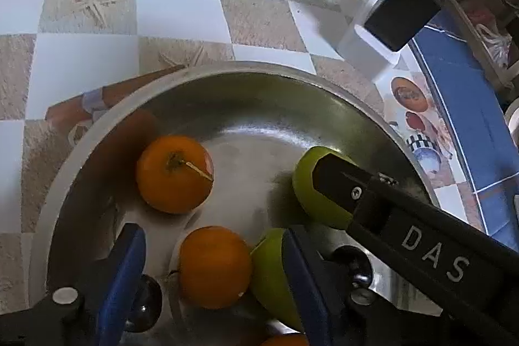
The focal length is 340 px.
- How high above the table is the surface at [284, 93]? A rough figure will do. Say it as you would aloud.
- two centimetres
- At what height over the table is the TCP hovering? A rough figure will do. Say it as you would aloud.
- four centimetres
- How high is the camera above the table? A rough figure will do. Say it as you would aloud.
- seventeen centimetres
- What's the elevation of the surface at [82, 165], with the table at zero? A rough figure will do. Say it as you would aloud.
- three centimetres
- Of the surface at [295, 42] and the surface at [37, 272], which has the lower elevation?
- the surface at [295, 42]
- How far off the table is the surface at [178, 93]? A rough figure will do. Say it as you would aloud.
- three centimetres
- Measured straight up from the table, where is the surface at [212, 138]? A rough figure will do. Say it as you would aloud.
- zero centimetres
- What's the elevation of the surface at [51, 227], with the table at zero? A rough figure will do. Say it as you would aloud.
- three centimetres
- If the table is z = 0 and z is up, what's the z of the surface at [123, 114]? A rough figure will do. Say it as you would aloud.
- three centimetres
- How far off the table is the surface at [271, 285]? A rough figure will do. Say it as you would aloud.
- three centimetres
